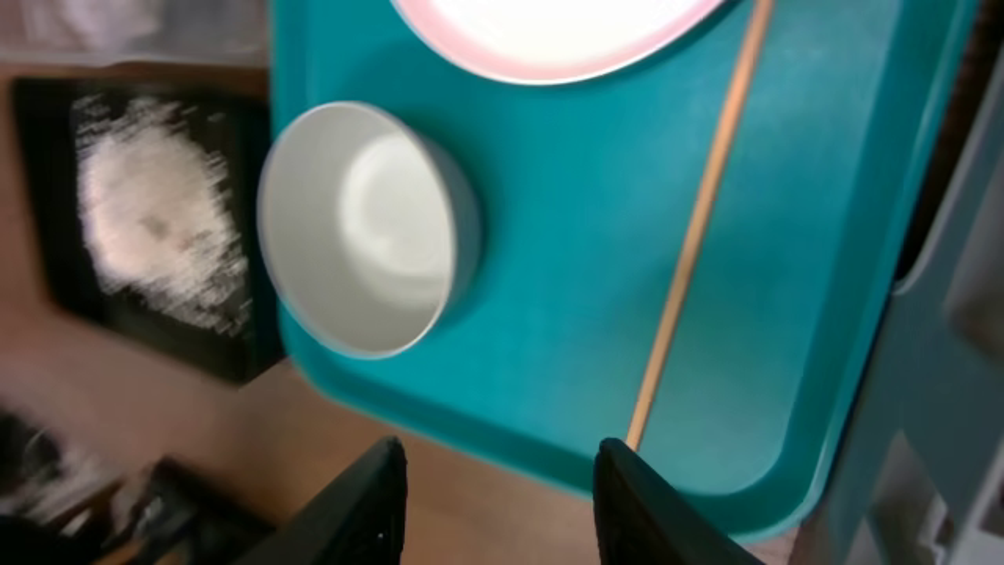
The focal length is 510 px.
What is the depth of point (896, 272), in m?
0.18
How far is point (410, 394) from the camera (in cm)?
30.5
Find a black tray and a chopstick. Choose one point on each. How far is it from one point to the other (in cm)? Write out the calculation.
Black tray: at (236, 358), depth ≈ 35.7 cm
Chopstick: at (730, 116), depth ≈ 19.7 cm
Difference across the image ≈ 29.9 cm
Depth difference = 35.7 − 19.7 = 16.0 cm
Distance = √(difference across the image² + depth difference²) = √(29.9² + 16.0²) = 33.9 cm
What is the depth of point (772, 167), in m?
0.19
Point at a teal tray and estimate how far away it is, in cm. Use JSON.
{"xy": [581, 154], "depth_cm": 22.7}
